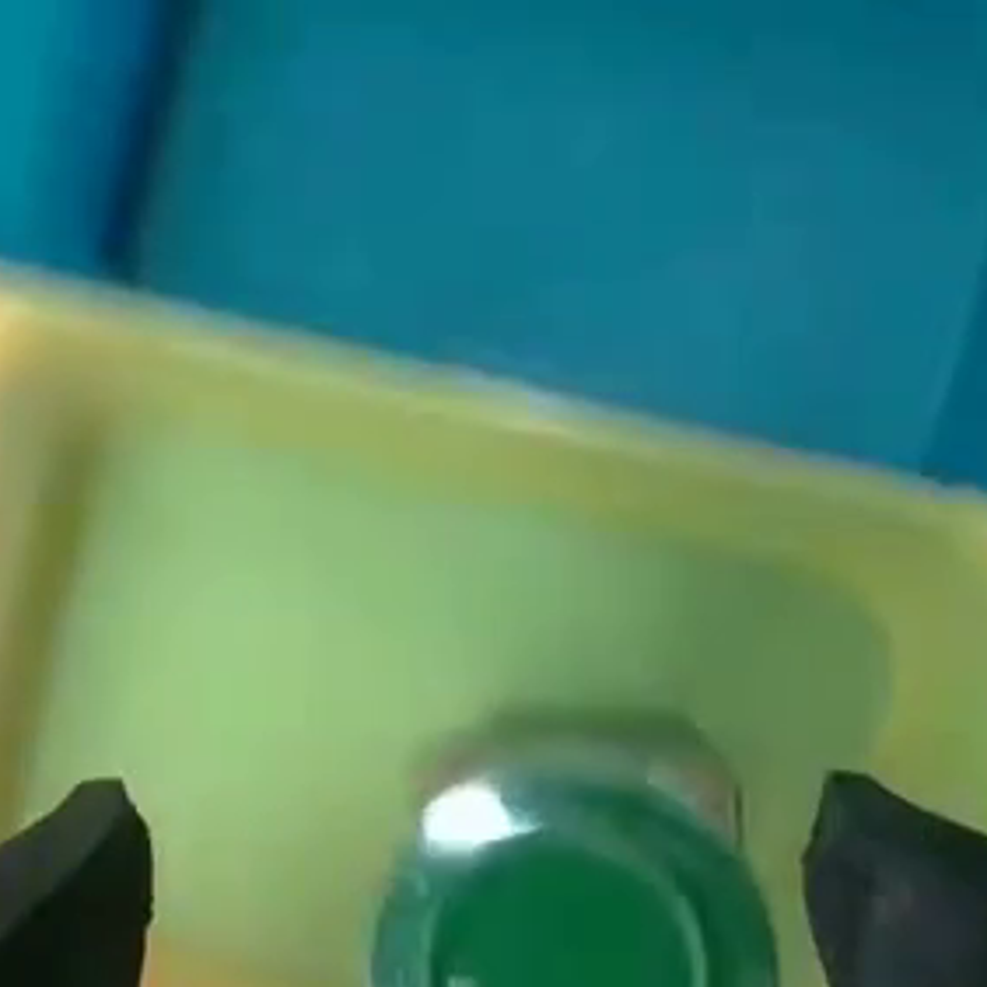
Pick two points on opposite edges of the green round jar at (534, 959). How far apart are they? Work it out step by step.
Actual span ~ 4.2 cm
Edges: (368, 968), (773, 947)
Apparent span = sqrt((773 - 368)**2 + (968 - 947)**2) = 406 px
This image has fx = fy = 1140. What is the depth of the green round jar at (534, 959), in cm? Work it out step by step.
Distance = focal length * actual span / apparent span = 1140 * 4.2 / 406 = 11.8 cm
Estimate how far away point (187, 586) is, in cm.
23.8
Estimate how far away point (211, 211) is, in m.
0.240
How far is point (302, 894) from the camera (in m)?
0.235
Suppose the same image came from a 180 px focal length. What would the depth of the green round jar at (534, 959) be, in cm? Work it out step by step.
Distance = focal length * actual span / apparent span = 180 * 4.2 / 406 = 1.9 cm
